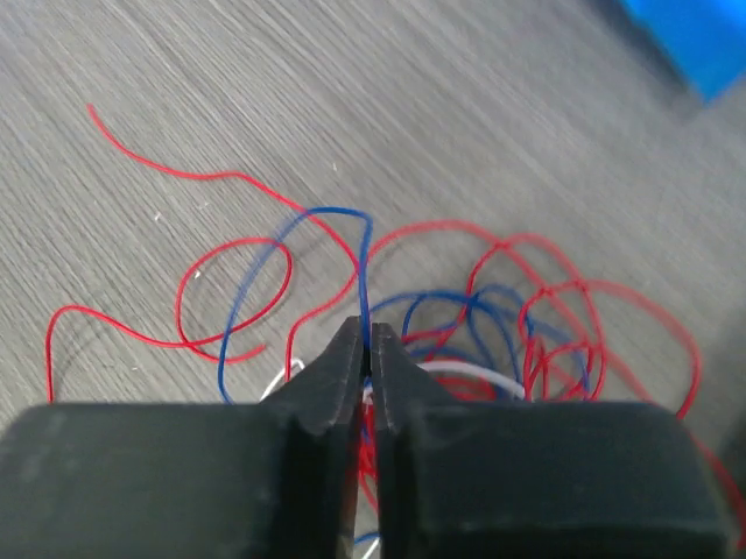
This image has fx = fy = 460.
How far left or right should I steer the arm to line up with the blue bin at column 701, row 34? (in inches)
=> right: 4.5 inches
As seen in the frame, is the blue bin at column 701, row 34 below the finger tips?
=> no
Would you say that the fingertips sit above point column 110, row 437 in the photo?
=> yes
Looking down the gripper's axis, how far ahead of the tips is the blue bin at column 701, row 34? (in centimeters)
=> approximately 8.4 centimeters
